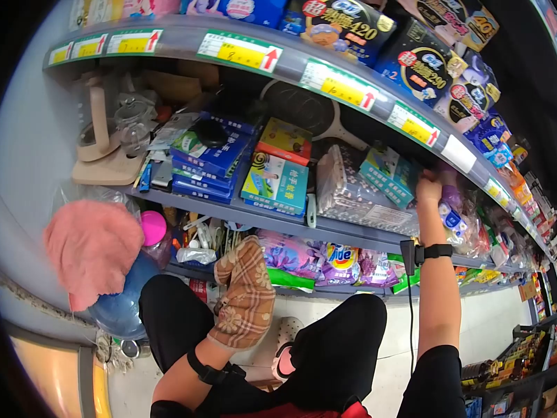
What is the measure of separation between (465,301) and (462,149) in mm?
1595

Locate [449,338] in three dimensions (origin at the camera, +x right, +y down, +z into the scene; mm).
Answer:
(255, 205, 207)

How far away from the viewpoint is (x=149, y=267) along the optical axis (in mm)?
493

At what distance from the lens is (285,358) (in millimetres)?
669

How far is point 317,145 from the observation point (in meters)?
0.689

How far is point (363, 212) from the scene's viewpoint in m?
0.478

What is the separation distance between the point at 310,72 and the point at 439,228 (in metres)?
0.352

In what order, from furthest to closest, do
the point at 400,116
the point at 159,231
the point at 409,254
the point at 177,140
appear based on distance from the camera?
the point at 159,231 > the point at 177,140 > the point at 409,254 > the point at 400,116

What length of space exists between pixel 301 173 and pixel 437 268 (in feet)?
1.216

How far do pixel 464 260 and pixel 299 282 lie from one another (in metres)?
0.692

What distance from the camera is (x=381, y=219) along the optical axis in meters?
0.493

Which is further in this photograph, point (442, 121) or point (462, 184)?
point (462, 184)

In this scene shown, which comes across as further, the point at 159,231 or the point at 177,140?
the point at 159,231

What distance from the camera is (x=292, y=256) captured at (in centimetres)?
66.8

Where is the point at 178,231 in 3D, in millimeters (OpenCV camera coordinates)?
(-342, 73, 675)

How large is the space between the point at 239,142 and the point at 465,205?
0.828 metres

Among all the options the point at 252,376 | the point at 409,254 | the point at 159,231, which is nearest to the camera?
the point at 409,254

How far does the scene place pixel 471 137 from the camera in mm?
283

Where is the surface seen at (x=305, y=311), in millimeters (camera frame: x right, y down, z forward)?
(107, 447, 857)

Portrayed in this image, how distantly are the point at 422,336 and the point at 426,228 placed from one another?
208mm

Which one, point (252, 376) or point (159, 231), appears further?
point (252, 376)

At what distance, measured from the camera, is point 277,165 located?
51.5cm

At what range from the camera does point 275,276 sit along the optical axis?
0.691 m
